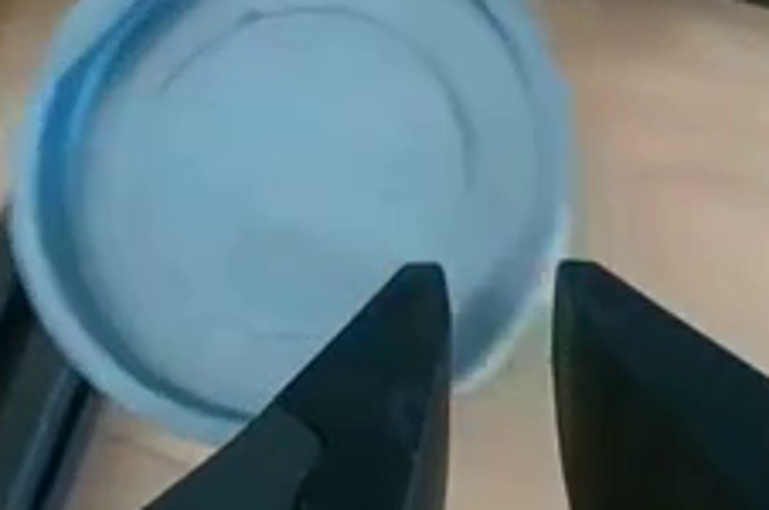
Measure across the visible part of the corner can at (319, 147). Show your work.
Actual span ≈ 6.5 cm
Edges: (11, 217), (562, 93)
Span in the image = √((562 - 11)² + (217 - 93)²) = 565 px
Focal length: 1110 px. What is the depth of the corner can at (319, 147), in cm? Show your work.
Distance from the camera = focal length · actual span / span in the image = 1110 · 6.5 / 565 = 12.8 cm
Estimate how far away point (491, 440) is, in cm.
16.8
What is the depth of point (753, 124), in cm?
17.0
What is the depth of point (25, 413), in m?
0.17
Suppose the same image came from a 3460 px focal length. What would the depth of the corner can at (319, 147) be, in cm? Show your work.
Distance from the camera = focal length · actual span / span in the image = 3460 · 6.5 / 565 = 39.8 cm
